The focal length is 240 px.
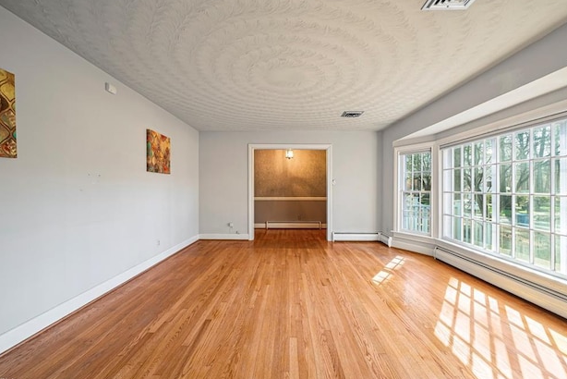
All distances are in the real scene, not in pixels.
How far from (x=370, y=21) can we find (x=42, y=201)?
316cm

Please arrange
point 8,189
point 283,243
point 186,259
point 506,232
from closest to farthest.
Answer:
1. point 8,189
2. point 506,232
3. point 186,259
4. point 283,243

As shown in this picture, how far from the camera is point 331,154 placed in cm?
564

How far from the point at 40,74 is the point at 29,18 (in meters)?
0.41

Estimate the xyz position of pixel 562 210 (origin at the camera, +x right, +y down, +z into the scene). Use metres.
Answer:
(2.88, 0.21, 2.43)

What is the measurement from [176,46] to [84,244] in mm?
2229

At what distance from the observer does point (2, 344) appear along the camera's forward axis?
1.79 m

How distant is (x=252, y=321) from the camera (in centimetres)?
223

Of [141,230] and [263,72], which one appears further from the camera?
[141,230]

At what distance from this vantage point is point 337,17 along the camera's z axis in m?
1.85

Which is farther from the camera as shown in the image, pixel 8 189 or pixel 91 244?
pixel 91 244

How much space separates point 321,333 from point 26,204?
105 inches

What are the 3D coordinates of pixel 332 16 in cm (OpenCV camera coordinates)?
(38, -134, 184)

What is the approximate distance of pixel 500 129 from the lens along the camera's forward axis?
3034 mm

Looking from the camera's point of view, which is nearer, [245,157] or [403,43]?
[403,43]

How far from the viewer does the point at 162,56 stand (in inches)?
94.6

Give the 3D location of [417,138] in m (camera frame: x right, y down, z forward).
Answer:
(2.59, -0.99, 4.57)

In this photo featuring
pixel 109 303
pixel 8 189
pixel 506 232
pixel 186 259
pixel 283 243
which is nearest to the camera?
pixel 8 189

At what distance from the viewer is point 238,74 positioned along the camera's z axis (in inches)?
109

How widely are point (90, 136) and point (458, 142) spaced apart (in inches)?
198

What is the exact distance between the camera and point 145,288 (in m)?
2.96

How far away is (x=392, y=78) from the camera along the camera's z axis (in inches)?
112

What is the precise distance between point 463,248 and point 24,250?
5.08m
